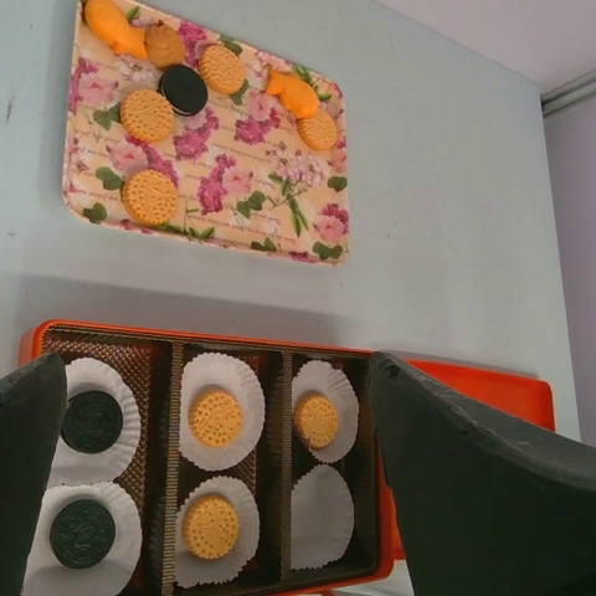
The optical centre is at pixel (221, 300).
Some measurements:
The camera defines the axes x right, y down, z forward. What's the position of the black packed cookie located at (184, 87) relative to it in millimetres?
(-34, -193, 486)
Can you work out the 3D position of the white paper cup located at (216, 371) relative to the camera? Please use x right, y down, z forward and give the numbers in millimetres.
(-4, 63, 457)
